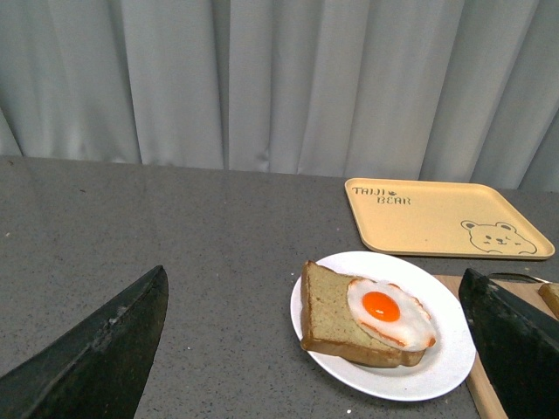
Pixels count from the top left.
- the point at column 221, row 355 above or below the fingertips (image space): below
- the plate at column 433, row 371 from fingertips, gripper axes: 146mm right / 244mm down / 143mm forward
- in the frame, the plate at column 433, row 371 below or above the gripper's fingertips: below
